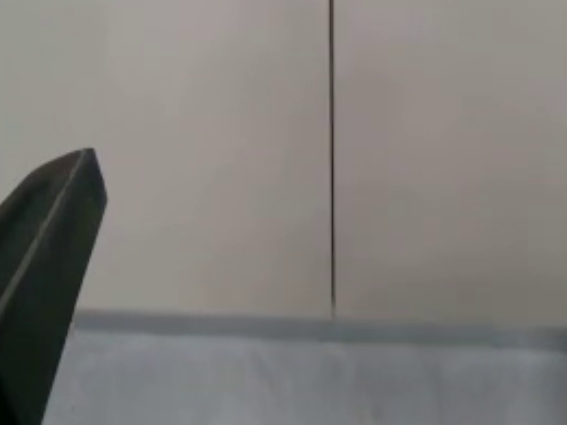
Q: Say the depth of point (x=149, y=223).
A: About 26.3 inches.
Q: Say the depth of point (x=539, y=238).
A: About 25.6 inches.
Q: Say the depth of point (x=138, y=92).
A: About 21.7 inches.
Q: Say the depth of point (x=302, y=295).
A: About 29.0 inches.
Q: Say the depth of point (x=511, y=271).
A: About 27.1 inches.
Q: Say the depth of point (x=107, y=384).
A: About 33.6 inches.
